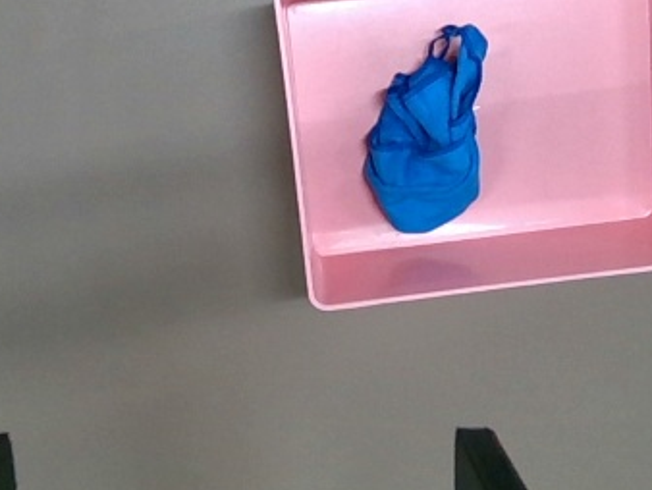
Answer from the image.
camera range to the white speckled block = not found
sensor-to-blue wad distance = 593 mm
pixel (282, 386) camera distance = 678 mm
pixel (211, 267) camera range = 642 mm
